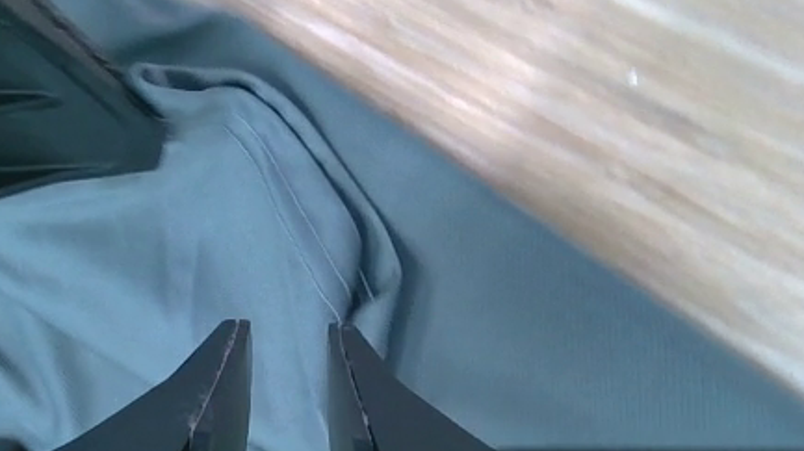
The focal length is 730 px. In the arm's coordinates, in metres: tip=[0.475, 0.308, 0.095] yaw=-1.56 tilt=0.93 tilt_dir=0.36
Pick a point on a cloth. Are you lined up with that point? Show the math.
Cloth: pixel (292, 214)
Spot straight below the gripper: (376, 313)
Error right in the picture ≈ -0.027 m
Error up in the picture ≈ 0.028 m
Picture right, in the arm's axes = (cos(yaw), sin(yaw)) = (cos(-1.56), sin(-1.56)) = (0.011, -1.000)
Picture up, in the arm's axes = (-sin(yaw), cos(yaw)) = (1.000, 0.011)
Move = error right × picture right + error up × picture up = -0.027 × (0.011, -1.000) + 0.028 × (1.000, 0.011) = (0.028, 0.027) m
Target = tip + move = (0.475, 0.308) + (0.028, 0.027) = (0.503, 0.335) m
Distance to move = √(0.028² + 0.027²) = 0.039 m
Lined up (within 0.02 m)? 0.039 ≥ 0.02, so no
